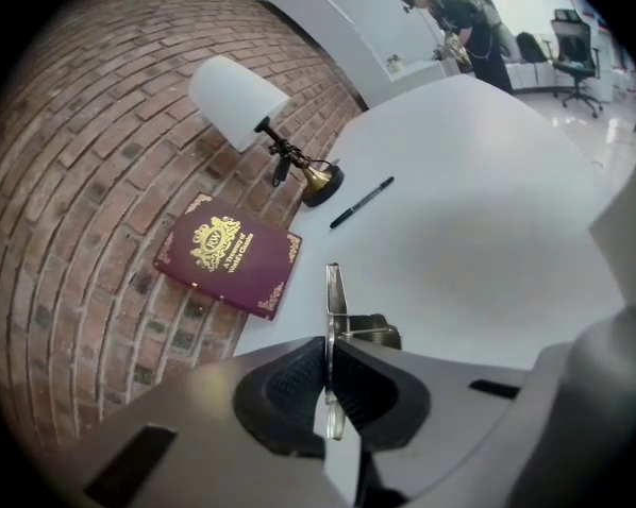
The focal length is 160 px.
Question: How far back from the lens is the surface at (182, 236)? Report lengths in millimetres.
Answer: 220

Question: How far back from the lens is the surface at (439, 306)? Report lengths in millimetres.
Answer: 117

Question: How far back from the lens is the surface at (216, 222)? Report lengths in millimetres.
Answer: 250

